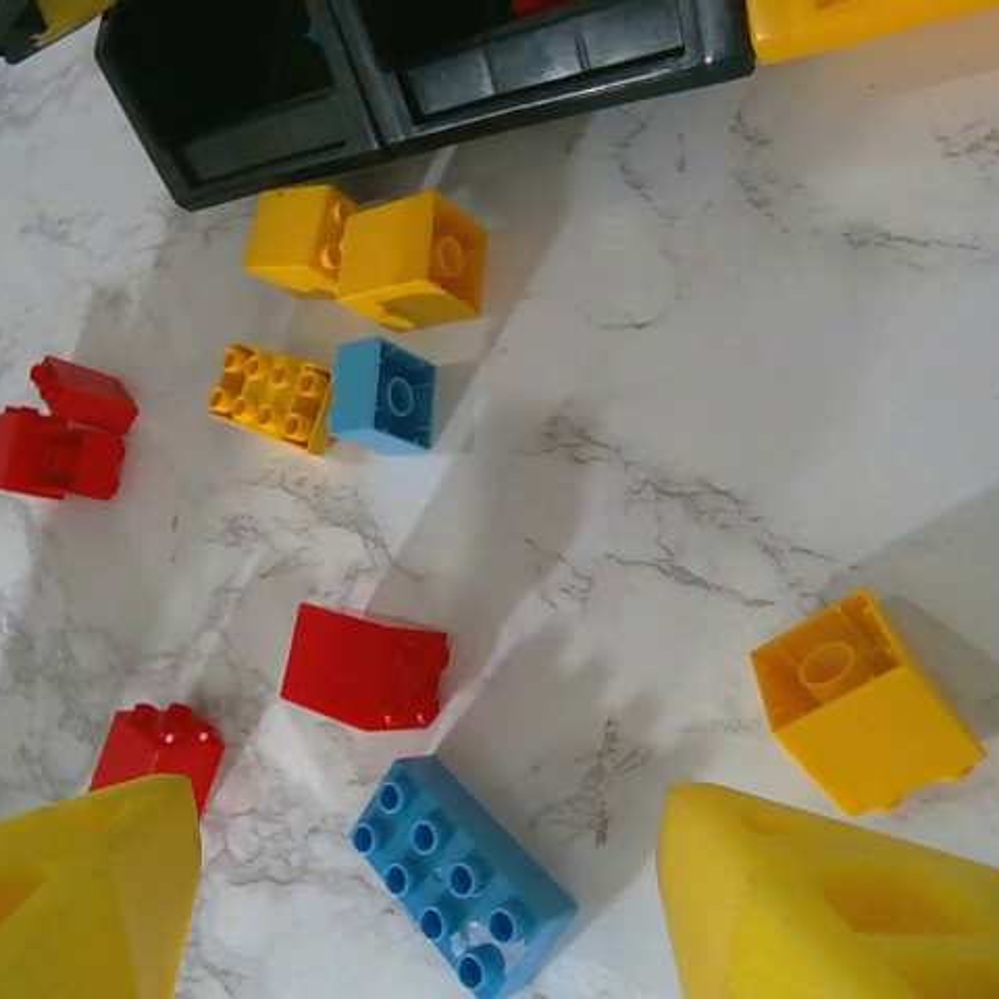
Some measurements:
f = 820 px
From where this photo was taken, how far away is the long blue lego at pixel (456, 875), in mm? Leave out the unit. 224
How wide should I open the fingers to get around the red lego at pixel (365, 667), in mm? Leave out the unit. 32
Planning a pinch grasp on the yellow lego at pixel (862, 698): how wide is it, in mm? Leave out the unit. 32
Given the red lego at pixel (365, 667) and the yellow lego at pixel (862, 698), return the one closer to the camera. yellow lego
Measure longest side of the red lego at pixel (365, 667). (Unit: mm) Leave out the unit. 49
